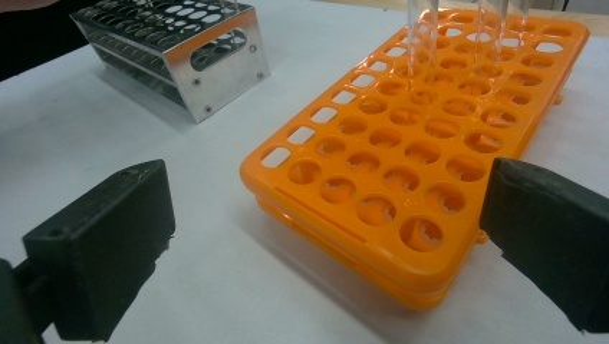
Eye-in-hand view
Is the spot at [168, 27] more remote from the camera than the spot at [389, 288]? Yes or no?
yes

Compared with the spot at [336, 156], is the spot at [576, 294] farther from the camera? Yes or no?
no

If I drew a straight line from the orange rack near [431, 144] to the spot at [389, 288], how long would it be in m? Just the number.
0.079

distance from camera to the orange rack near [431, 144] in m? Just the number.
0.168

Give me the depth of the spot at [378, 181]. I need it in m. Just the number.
0.156

